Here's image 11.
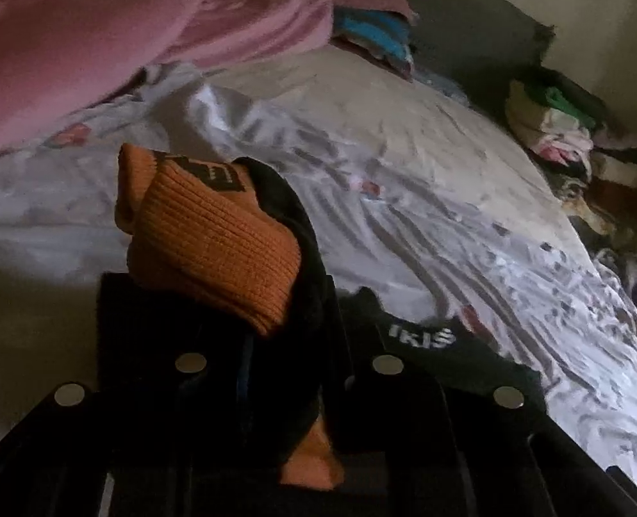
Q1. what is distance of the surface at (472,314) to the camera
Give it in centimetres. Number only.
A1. 50.3

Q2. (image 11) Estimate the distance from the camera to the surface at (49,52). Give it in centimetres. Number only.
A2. 34.9

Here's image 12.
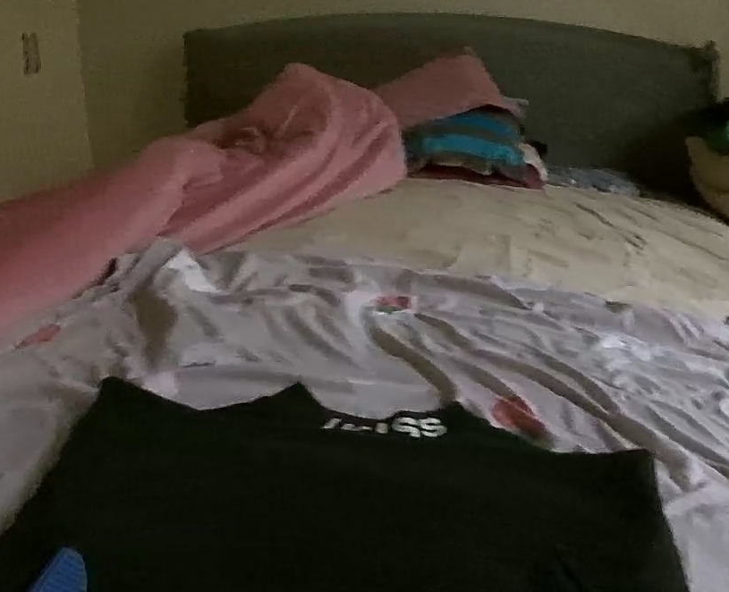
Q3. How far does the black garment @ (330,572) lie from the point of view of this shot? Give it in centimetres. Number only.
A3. 26.8

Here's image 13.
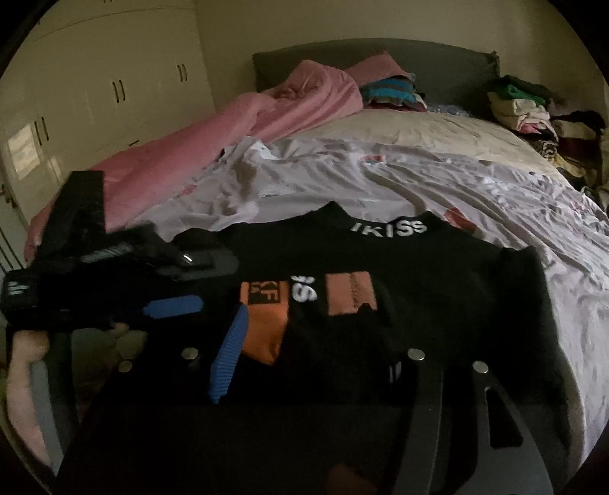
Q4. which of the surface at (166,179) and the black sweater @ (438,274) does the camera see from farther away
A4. surface at (166,179)

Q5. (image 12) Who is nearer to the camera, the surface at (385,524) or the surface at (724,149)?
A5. surface at (385,524)

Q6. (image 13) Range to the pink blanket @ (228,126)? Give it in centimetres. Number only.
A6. 62.6

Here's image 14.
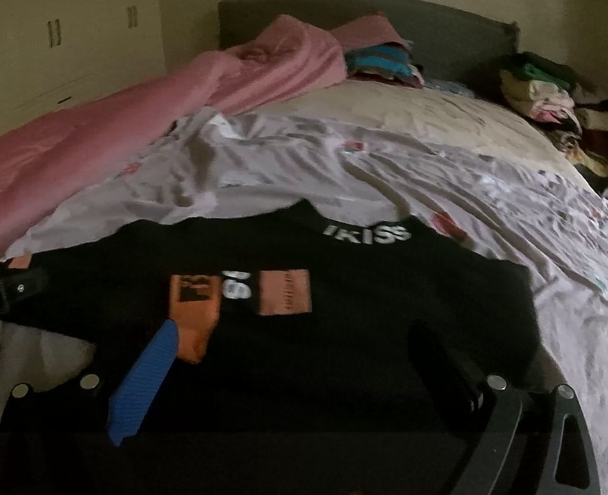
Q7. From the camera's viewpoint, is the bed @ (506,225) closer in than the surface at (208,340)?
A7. nope

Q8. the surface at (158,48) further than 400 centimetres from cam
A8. nope

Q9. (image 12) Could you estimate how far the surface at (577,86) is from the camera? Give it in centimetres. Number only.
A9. 181.3

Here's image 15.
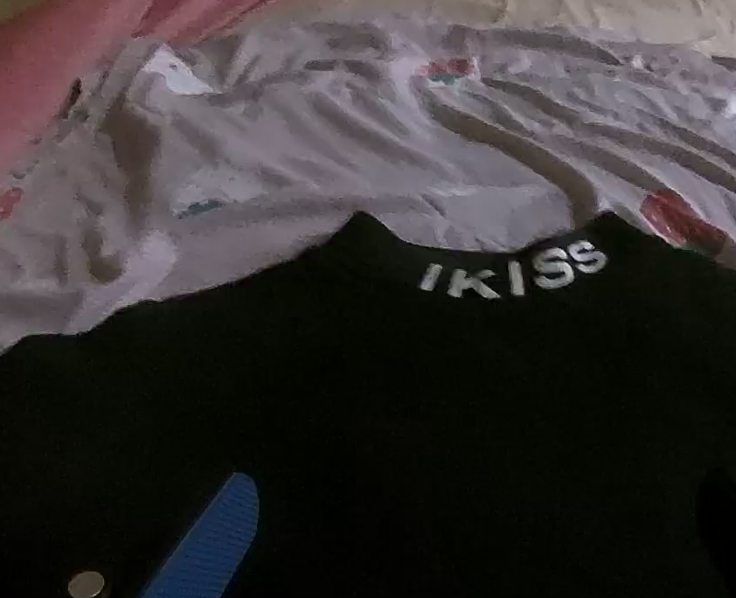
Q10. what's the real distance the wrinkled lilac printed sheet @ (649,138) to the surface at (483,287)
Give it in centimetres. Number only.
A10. 20.7

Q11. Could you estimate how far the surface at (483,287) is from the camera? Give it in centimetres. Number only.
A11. 24.2

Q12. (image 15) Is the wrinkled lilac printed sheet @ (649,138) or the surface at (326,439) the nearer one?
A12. surface at (326,439)

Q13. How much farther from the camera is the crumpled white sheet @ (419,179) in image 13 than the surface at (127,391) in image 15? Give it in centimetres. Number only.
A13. 15.5

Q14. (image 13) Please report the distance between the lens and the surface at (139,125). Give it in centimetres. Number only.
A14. 148.6

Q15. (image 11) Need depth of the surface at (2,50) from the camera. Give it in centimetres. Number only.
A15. 30.7

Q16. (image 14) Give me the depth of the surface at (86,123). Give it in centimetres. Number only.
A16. 51.4

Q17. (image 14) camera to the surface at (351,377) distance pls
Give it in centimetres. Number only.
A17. 17.9

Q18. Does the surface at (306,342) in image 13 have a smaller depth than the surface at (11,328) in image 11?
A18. yep

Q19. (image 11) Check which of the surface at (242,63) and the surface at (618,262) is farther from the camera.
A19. surface at (618,262)

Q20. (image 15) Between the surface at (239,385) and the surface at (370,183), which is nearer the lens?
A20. surface at (239,385)

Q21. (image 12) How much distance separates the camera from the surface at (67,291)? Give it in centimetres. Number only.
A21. 67.7

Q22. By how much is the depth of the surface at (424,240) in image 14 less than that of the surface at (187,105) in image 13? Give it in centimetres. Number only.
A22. 163.4

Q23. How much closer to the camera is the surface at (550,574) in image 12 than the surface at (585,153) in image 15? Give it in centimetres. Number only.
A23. 23.7

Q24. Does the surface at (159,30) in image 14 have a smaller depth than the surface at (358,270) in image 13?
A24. nope

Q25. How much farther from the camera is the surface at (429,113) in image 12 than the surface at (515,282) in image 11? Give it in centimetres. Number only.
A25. 104.5

